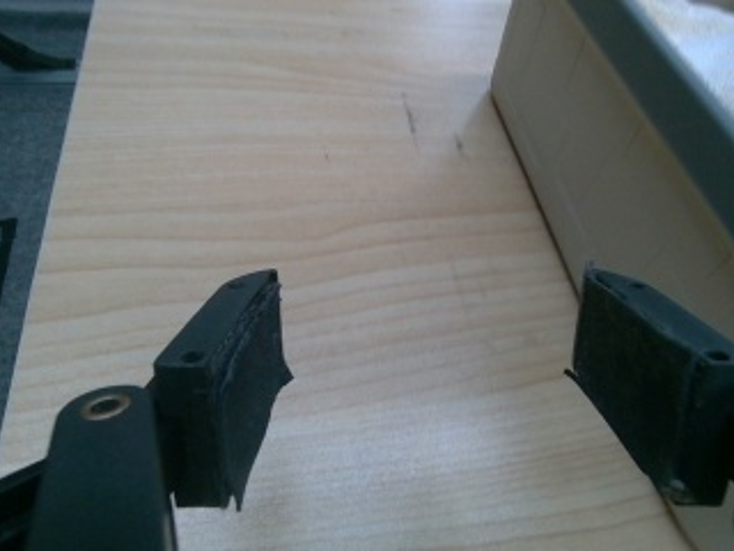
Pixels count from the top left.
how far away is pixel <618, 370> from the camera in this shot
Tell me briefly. Seen from the camera, pixel <618, 370> lies at a depth of 86 mm.
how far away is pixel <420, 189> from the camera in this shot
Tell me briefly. Seen from the camera, pixel <420, 189> lies at a depth of 210 mm.
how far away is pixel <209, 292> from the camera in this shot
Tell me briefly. Seen from the camera, pixel <209, 292> lies at a depth of 170 mm.
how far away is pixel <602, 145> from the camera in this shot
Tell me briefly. Seen from the camera, pixel <602, 145> lies at a depth of 161 mm.
